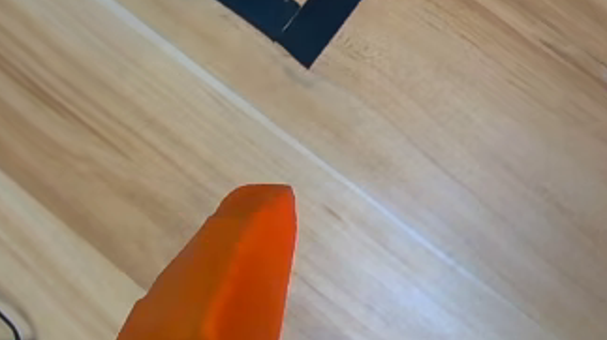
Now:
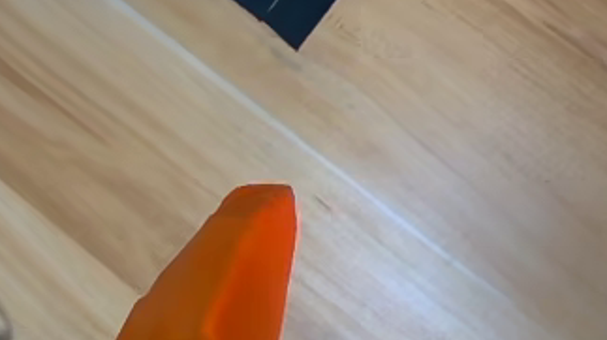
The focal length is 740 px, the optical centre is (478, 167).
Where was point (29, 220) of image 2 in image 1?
[54, 231]
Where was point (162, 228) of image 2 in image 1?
[180, 237]
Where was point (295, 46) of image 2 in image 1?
[307, 64]
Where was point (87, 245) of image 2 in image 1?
[109, 254]
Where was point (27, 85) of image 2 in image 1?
[55, 104]
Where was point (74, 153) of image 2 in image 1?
[98, 167]
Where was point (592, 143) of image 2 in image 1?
[588, 153]
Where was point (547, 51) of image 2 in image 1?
[544, 67]
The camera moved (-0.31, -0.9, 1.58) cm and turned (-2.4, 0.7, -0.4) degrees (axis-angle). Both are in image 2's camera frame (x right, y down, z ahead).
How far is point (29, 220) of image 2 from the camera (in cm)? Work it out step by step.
Same point in image 1: (54, 231)
Lens distortion: too large to triangulate
Estimated depth ≈ 30.6 cm
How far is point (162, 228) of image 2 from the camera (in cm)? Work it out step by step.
Same point in image 1: (180, 237)
Lens distortion: small
Corrected for the turn = (180, 237) rotated by (2.4, -0.7, 0.4) degrees = (170, 204)
Parallax in y = 204 - 228 = -24 px
Pixels from centre = 204 - 167 = 37 px
Depth = (focal length × move down - pixels from centre × move ahead) / parallax = (740 × (-0.9) - 37 × 1.58) / (-24) = (-666 - 58.46) / (-24) = -724.46 / (-24) = 30.2 cm
